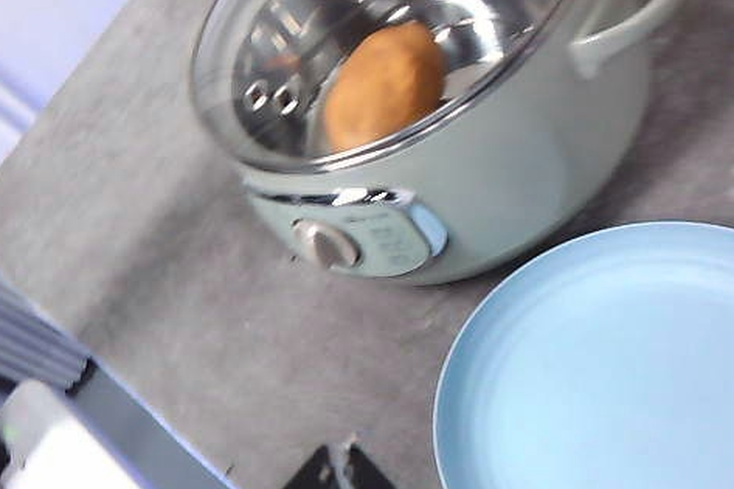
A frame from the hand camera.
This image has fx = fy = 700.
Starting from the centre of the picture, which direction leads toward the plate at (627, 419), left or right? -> right
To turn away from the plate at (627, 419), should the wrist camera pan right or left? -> left
